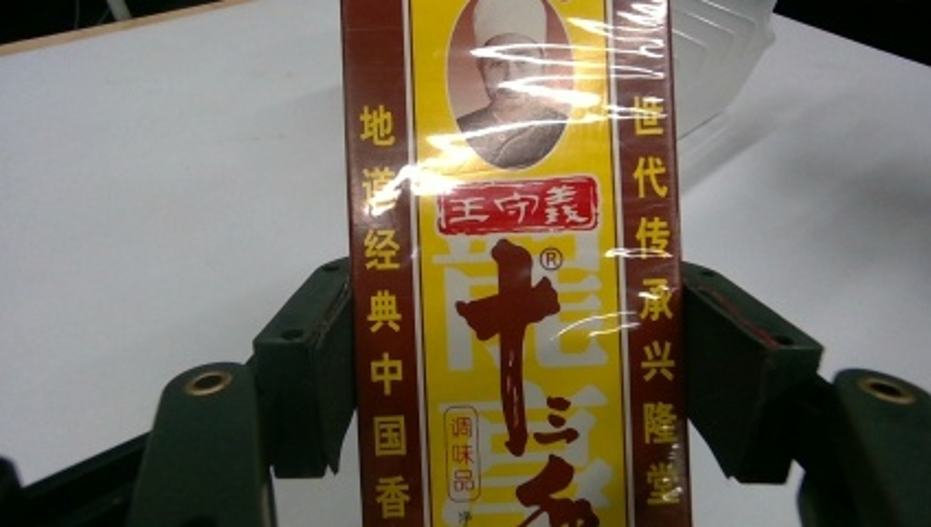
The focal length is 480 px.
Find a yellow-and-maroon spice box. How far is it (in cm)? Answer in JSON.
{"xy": [512, 126], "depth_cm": 8.1}
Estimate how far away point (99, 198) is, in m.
0.24
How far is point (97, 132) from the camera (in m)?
0.27
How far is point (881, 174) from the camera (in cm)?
29.8
